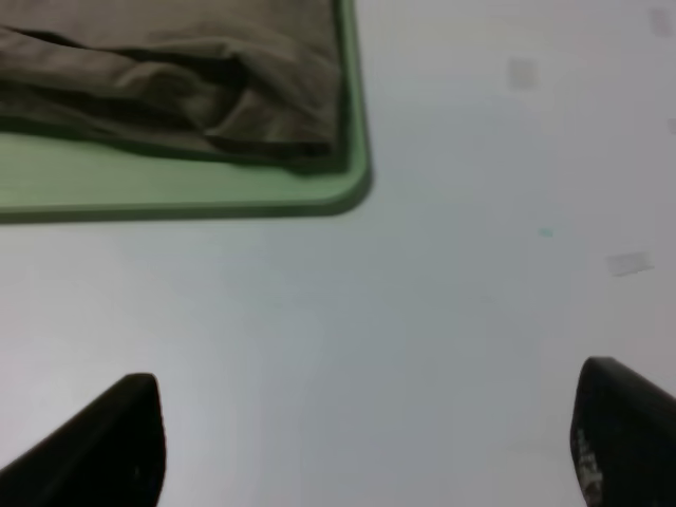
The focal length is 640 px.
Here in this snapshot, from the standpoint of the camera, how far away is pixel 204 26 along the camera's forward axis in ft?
1.203

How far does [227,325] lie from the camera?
1.215 ft

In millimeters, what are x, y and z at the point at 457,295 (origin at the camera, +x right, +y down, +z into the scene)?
(72, 27, 384)

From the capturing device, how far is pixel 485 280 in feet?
1.276

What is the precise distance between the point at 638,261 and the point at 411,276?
0.140 metres

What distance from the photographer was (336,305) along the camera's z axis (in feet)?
1.241

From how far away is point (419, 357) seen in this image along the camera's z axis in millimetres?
365

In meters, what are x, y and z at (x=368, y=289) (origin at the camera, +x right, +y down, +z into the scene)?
(0.018, 0.024, 0.384)

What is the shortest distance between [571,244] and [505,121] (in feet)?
0.330

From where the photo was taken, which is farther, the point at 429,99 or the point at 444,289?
the point at 429,99

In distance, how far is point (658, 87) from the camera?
465mm

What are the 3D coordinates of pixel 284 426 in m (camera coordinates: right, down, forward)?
(-0.028, 0.094, 0.345)

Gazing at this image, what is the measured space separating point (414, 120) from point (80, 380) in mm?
267

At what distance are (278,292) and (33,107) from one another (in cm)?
18.9

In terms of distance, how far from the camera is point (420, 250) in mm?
397

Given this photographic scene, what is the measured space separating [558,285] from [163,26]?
0.907 feet

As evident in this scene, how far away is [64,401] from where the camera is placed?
348 mm

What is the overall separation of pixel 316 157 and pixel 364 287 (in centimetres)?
8.9

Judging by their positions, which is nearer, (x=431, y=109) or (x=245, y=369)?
(x=245, y=369)

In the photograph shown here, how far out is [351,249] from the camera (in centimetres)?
39.6
